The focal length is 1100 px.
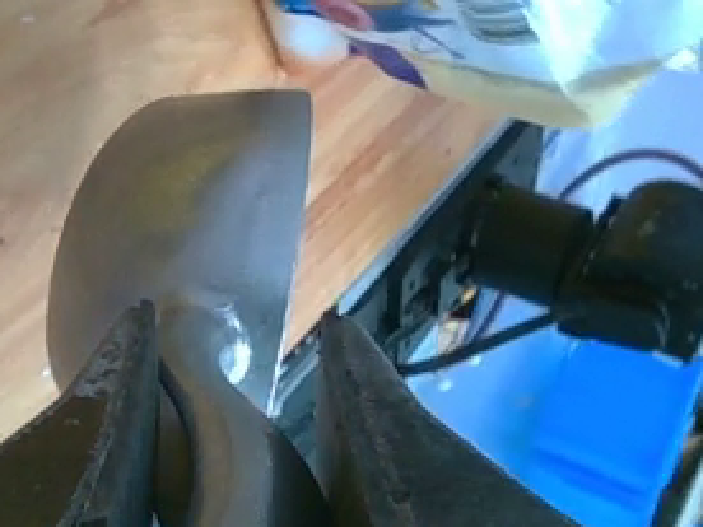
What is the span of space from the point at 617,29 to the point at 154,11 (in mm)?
131

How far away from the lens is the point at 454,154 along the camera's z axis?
1.983ft

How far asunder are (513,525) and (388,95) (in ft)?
1.395

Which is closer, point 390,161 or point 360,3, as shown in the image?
point 360,3

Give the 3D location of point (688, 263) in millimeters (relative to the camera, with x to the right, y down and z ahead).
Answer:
(168, -1, 571)

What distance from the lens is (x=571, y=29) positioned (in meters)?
0.294

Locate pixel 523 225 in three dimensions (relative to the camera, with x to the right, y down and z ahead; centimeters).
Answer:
(9.4, -2.2, 62.2)

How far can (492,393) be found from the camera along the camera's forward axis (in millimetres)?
860

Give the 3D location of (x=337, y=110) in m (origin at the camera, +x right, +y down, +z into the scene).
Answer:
(-0.006, -0.064, 0.454)

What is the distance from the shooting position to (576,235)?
61.3 cm

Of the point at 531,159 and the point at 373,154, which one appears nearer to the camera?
the point at 373,154

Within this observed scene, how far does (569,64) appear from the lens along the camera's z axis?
12.03 inches

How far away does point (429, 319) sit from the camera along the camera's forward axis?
2.064 ft

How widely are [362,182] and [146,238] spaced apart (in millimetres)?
332

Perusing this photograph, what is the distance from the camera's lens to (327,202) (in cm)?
47.7

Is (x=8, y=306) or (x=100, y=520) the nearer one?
(x=100, y=520)

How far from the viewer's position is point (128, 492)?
0.095 meters

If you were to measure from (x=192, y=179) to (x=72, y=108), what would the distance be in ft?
0.442

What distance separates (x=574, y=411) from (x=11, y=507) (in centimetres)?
98.4

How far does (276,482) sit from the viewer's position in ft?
0.367

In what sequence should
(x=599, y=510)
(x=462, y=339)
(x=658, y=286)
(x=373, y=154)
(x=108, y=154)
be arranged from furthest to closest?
(x=599, y=510), (x=462, y=339), (x=658, y=286), (x=373, y=154), (x=108, y=154)

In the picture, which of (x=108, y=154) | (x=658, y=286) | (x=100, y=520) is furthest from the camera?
(x=658, y=286)

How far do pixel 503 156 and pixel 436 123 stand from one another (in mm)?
105
